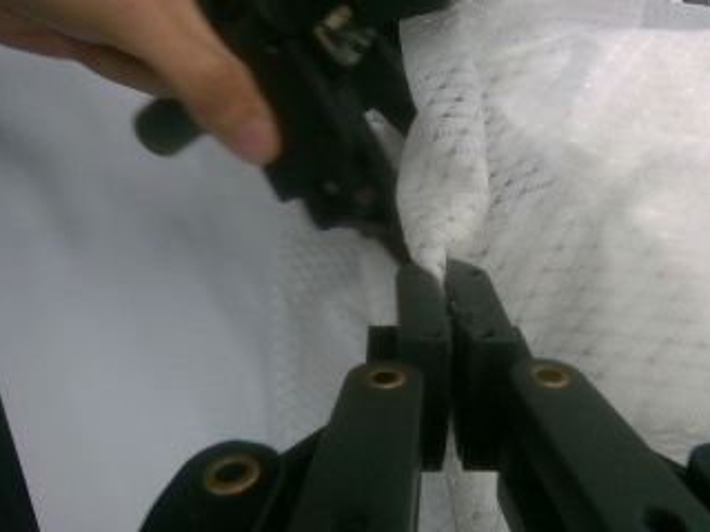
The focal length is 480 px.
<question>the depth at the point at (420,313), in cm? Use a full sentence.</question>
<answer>From where the picture was taken, the point at (420,313) is about 8.7 centimeters away.</answer>
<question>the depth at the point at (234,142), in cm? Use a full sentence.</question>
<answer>From where the picture was taken, the point at (234,142) is about 15.0 centimeters away.</answer>
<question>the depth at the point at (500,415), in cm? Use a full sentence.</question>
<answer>From where the picture was taken, the point at (500,415) is about 7.5 centimeters away.</answer>
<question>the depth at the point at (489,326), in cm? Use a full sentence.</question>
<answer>From where the picture was taken, the point at (489,326) is about 8.0 centimeters away.</answer>
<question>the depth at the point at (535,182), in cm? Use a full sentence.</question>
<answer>From where the picture was taken, the point at (535,182) is about 15.8 centimeters away.</answer>
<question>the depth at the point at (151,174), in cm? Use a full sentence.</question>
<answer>From where the picture was taken, the point at (151,174) is about 26.0 centimeters away.</answer>
